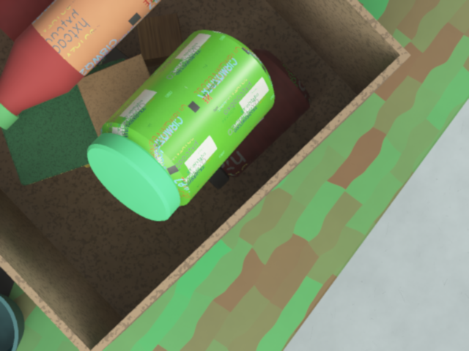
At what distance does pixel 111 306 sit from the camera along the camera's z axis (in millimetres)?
878

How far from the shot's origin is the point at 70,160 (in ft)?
2.574

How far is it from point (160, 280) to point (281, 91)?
20.3cm

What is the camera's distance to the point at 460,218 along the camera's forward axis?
173.8 centimetres

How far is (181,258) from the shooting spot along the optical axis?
885mm

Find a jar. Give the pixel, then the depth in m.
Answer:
(182, 124), 0.660 m

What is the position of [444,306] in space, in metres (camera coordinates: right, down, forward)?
(0.365, 0.228, 1.729)

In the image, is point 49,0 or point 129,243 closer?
point 49,0

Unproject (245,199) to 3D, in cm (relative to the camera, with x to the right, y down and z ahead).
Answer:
(1.0, 2.2, 88.8)

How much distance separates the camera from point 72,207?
0.888m

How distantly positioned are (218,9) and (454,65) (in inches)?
8.63

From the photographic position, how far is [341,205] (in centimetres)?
89.1

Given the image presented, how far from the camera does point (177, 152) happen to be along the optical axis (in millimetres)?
656

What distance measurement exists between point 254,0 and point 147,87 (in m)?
0.251

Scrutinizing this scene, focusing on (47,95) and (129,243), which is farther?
(129,243)

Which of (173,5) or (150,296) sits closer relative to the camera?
(150,296)

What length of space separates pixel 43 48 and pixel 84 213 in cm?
20.8

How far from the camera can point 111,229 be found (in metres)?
0.887
